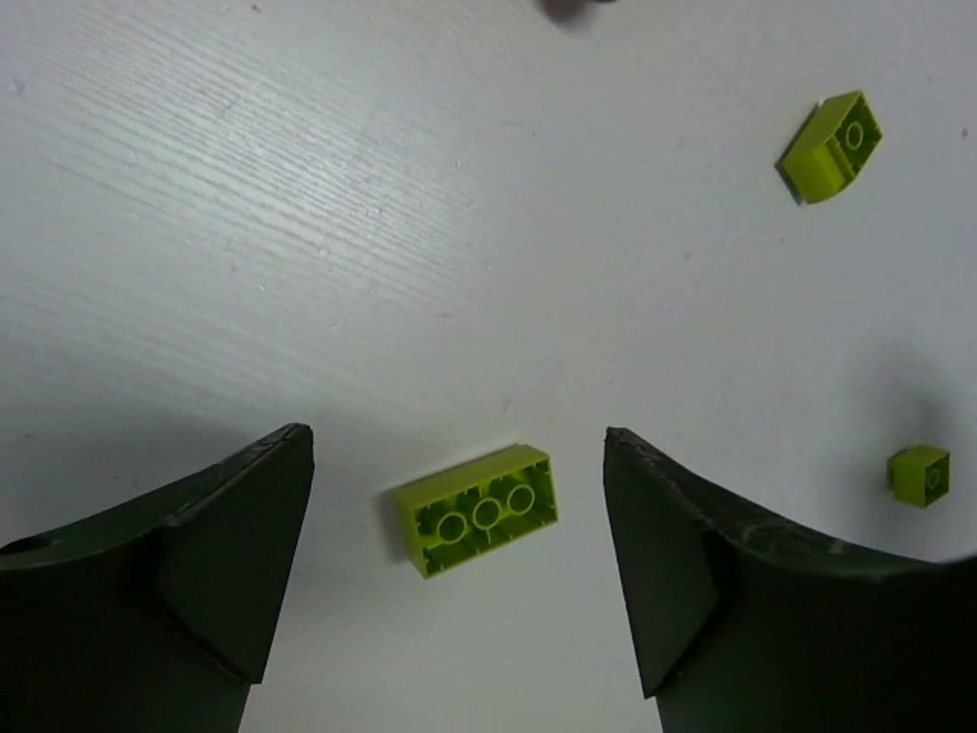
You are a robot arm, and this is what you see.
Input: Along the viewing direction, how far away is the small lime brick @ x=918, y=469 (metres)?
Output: about 0.397 metres
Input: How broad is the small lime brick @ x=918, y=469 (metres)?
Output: about 0.039 metres
